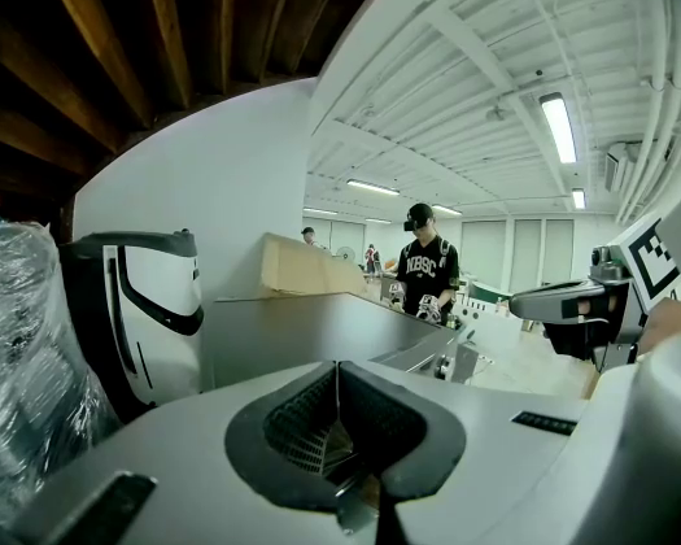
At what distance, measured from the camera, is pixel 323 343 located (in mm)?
406

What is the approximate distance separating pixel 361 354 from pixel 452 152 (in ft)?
10.807

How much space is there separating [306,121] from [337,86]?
385mm

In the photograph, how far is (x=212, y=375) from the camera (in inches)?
9.64

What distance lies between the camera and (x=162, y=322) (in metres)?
0.666

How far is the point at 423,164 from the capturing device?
112.02 inches

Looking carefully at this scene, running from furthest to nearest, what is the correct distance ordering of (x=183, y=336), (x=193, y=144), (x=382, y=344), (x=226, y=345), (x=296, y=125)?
(x=296, y=125) → (x=193, y=144) → (x=183, y=336) → (x=382, y=344) → (x=226, y=345)

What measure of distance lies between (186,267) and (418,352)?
1012mm

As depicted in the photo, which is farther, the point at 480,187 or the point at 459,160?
the point at 480,187

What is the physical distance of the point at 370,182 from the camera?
13.430 ft

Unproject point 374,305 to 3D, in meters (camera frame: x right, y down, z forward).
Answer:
(0.131, 0.129, 0.751)

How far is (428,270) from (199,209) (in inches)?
63.14

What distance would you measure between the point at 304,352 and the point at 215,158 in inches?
53.77

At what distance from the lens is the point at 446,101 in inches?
56.09

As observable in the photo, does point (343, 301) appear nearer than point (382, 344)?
No

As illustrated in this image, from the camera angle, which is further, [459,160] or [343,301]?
[459,160]

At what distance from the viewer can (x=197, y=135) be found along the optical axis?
94.4 cm

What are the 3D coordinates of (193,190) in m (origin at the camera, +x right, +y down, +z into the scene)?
(-0.946, -0.532, 1.023)

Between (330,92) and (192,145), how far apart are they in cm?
115.6

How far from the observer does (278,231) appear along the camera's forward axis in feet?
4.573

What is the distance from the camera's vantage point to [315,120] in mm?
1685

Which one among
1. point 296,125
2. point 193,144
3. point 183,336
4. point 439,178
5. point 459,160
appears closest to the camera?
point 183,336

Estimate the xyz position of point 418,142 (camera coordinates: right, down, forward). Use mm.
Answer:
(1095, -1806, 2320)
